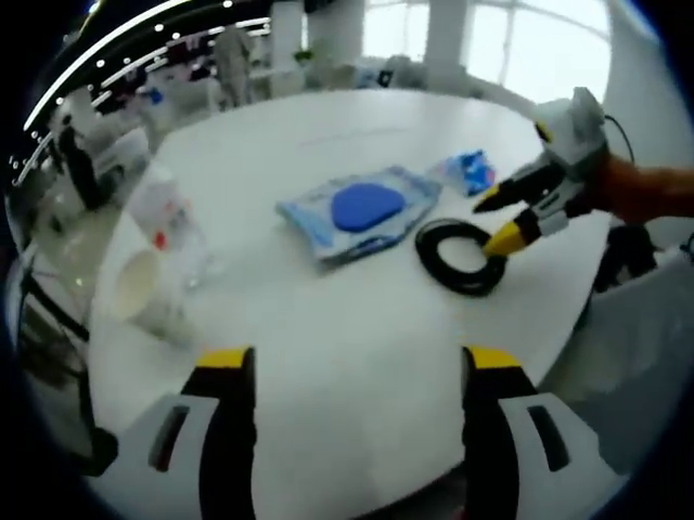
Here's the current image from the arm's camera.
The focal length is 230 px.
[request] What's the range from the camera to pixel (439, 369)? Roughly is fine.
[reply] 17 cm.
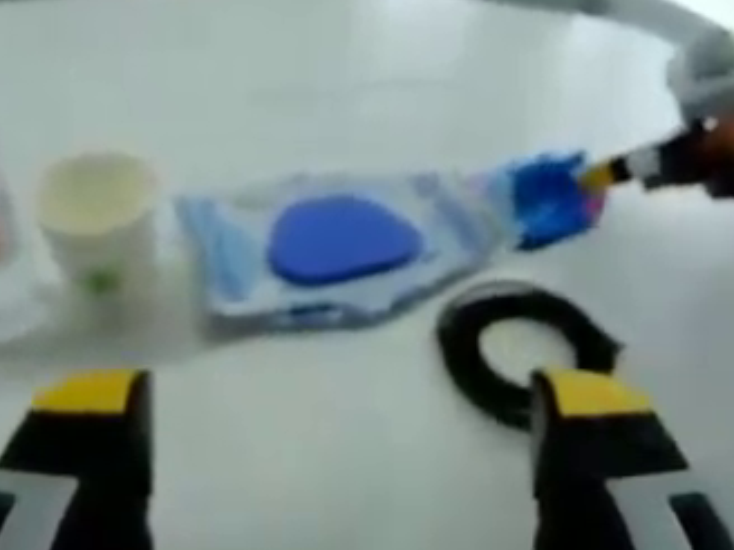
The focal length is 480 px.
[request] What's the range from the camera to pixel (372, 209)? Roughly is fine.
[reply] 34 cm.
